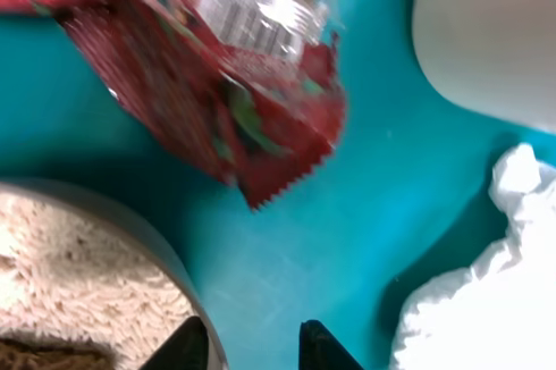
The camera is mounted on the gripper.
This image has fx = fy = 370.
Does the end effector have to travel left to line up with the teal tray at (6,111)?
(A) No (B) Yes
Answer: (B)
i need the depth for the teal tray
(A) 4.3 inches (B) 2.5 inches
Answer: (A)
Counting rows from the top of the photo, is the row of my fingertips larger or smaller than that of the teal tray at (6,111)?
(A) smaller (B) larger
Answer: (B)
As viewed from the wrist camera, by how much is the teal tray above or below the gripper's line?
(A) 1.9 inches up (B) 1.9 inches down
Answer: (A)
